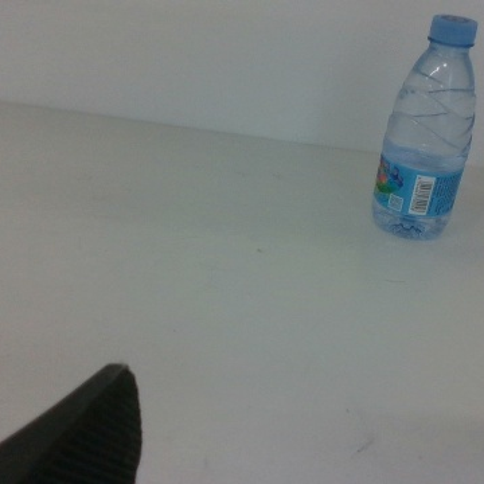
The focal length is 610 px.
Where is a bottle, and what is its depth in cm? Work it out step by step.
Position in the image: (428, 136)
Edges: (391, 115), (470, 138)
Size in the image = √((470 − 391)² + (138 − 115)²) = 82 px
Actual size ≈ 6.1 cm
Depth = focal length × actual size ÷ size in the image = 610 × 6.1 ÷ 82 = 45.4 cm
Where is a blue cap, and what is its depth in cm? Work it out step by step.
Position in the image: (451, 31)
Edges: (430, 26), (475, 35)
Size in the image = √((475 − 430)² + (35 − 26)²) = 46 px
Actual size ≈ 3.1 cm
Depth = focal length × actual size ÷ size in the image = 610 × 3.1 ÷ 46 = 41.1 cm
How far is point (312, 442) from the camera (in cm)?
30.2
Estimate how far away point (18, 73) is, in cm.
61.0
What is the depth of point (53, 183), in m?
0.492
